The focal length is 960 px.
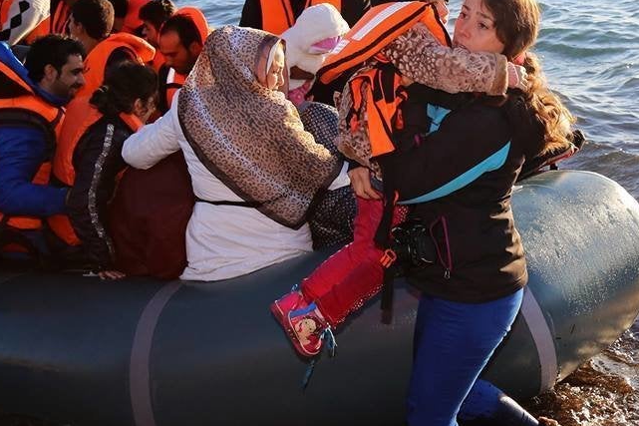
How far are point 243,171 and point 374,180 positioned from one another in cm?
61

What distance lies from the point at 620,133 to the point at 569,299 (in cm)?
437

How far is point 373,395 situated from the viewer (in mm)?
3456

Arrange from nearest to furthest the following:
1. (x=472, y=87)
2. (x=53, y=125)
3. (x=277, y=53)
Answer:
(x=472, y=87) → (x=277, y=53) → (x=53, y=125)

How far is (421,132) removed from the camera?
103 inches

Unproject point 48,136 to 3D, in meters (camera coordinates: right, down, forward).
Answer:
(-1.06, -0.30, 3.73)

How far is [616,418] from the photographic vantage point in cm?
390

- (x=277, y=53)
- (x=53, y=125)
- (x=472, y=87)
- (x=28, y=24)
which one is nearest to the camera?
(x=472, y=87)

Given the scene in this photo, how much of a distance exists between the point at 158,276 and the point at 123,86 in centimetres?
73

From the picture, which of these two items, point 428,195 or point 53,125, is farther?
point 53,125

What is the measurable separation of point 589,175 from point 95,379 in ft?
6.99

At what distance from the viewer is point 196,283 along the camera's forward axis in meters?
3.56

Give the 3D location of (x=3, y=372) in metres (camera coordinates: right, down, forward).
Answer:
(-1.22, 0.61, 3.70)

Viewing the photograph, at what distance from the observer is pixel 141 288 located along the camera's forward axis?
11.9 ft

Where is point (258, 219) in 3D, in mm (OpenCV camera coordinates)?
(-218, 25, 3438)

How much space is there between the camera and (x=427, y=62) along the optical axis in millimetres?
2516

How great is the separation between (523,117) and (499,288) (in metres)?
0.49

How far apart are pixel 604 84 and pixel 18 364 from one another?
6.64m

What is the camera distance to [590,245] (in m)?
3.65

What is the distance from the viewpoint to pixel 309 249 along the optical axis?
3569 mm

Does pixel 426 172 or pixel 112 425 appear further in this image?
pixel 112 425

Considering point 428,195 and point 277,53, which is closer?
point 428,195

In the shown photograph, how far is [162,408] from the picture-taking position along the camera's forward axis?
3.46m
